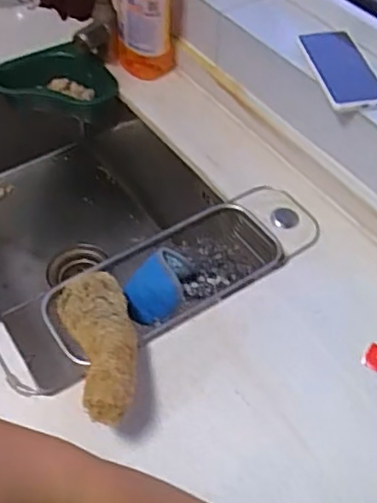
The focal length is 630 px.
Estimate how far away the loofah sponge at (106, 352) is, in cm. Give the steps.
Edges: (79, 274), (121, 420)
True size ≈ 16.3 cm
Apparent size = √((121 − 79)² + (420 − 274)²) = 152 px
Distance = focal length × true size ÷ apparent size = 630 × 16.3 ÷ 152 = 67.6 cm
